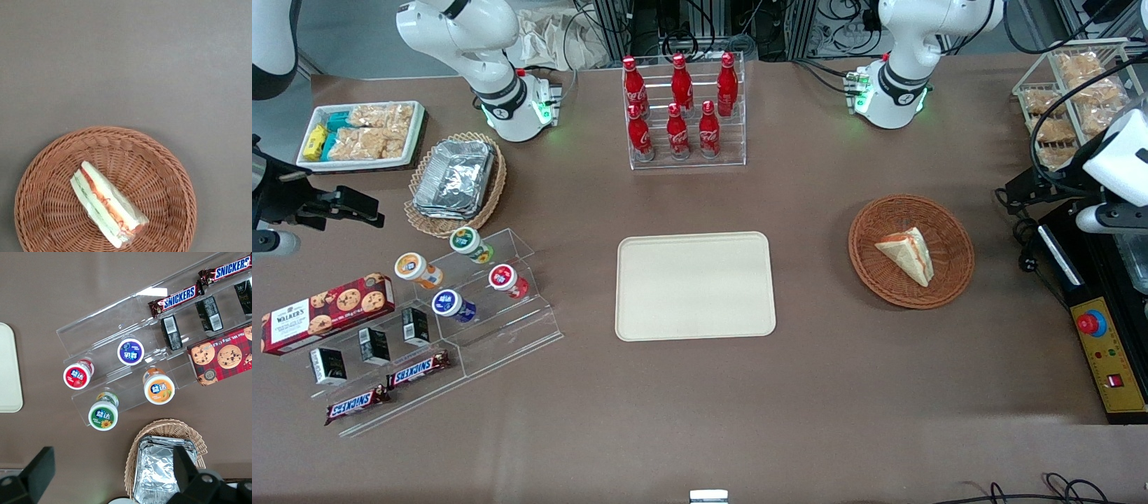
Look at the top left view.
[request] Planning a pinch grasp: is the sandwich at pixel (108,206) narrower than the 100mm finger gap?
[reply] Yep
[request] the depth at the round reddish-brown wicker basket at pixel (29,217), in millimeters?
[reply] It's about 593mm away.
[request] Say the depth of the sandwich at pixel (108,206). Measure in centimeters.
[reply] That's 53.3cm.
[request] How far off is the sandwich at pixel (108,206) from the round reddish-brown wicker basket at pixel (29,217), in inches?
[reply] Looks like 5.7in.
